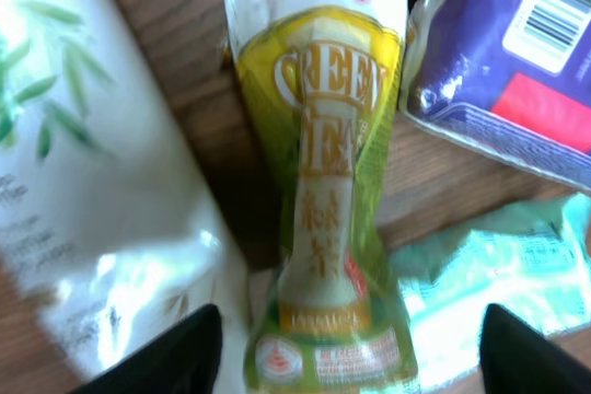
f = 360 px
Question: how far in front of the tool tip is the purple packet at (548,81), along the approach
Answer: Approximately 2.6 cm.

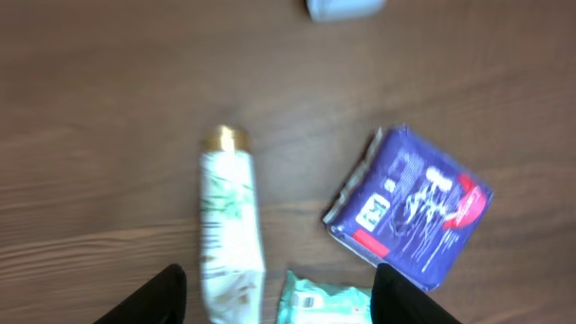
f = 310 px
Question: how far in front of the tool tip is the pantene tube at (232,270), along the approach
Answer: Approximately 15.8 cm.

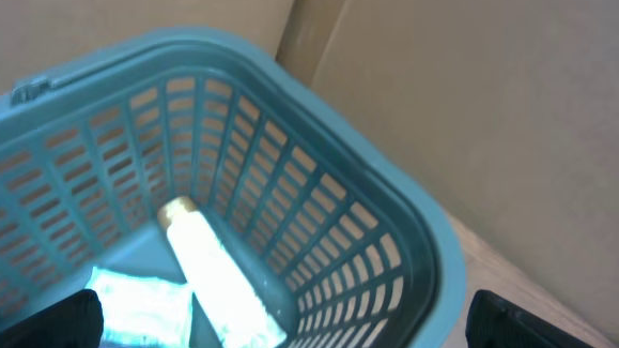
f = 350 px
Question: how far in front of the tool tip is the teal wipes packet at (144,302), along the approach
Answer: Approximately 21.8 cm.

